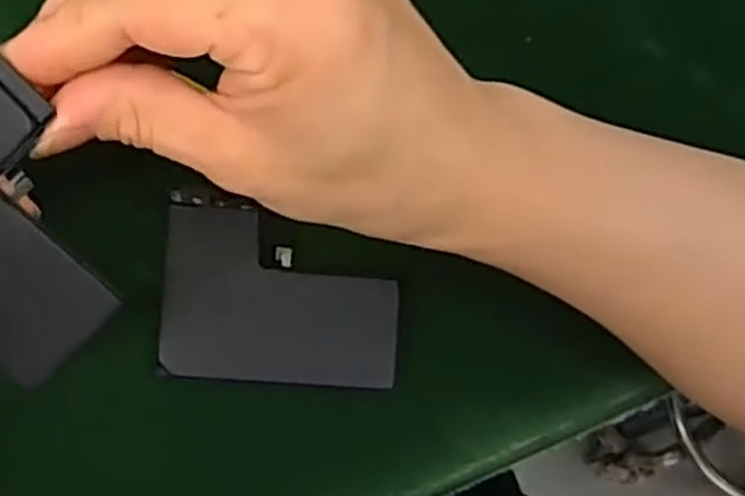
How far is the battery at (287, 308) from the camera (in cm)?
26.5
